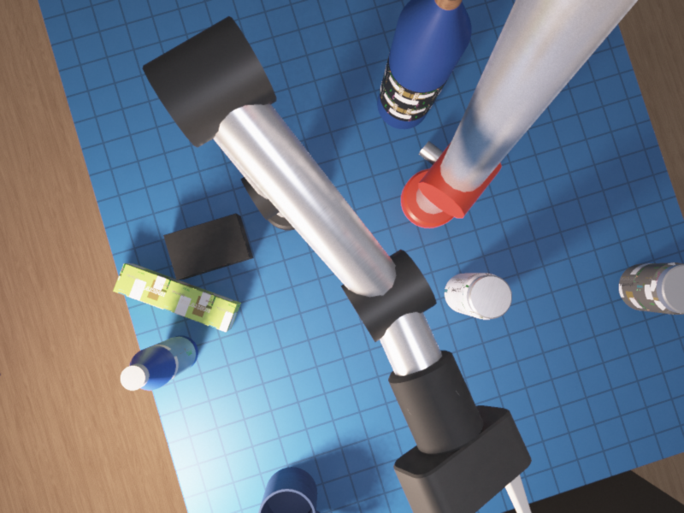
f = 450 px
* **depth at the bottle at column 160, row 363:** 599 mm
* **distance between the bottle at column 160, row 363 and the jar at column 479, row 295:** 439 mm
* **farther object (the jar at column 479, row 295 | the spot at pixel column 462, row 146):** The jar at column 479, row 295
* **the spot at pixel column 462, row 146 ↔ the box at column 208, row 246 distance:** 438 mm
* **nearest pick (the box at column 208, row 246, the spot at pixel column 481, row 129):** The spot at pixel column 481, row 129
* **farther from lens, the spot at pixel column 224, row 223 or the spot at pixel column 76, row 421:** The spot at pixel column 76, row 421
